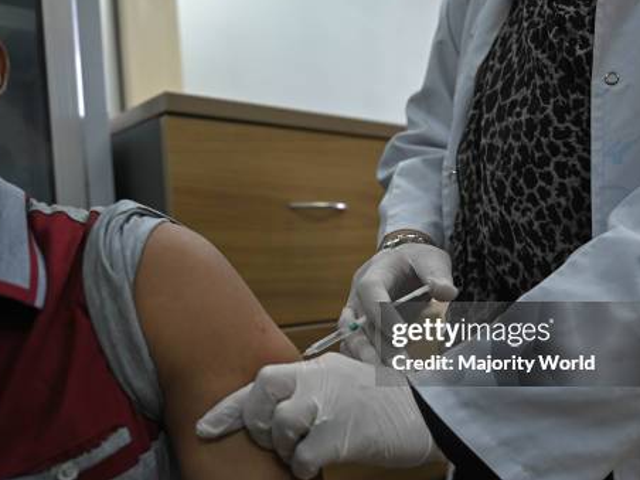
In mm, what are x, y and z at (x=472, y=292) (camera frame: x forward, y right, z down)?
(903, 220, 76)

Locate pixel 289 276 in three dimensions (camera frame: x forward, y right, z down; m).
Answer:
(1.44, -0.07, 0.09)

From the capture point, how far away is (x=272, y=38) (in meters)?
2.22

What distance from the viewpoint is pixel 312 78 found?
2.36 metres

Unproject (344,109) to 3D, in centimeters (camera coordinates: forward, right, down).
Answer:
(247, 10, -52)

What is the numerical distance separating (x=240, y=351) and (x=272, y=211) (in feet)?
2.44

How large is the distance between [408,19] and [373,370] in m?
2.26

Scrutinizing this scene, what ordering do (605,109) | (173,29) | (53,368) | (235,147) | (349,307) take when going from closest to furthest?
(53,368)
(605,109)
(349,307)
(235,147)
(173,29)

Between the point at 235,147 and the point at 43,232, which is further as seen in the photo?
the point at 235,147

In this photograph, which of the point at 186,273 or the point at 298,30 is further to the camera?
the point at 298,30

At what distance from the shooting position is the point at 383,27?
260 cm

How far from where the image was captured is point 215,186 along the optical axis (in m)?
1.33

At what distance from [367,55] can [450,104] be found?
150 cm

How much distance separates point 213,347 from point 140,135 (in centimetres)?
80

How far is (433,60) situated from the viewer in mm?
1154

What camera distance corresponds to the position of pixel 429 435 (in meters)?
0.77

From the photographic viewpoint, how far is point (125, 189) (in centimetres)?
142

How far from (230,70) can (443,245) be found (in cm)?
133

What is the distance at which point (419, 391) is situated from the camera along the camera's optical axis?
0.68m

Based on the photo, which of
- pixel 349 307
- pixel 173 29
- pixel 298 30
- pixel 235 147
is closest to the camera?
pixel 349 307

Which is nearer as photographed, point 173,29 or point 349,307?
point 349,307

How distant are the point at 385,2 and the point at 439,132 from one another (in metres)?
1.69

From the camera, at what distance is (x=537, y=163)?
787mm
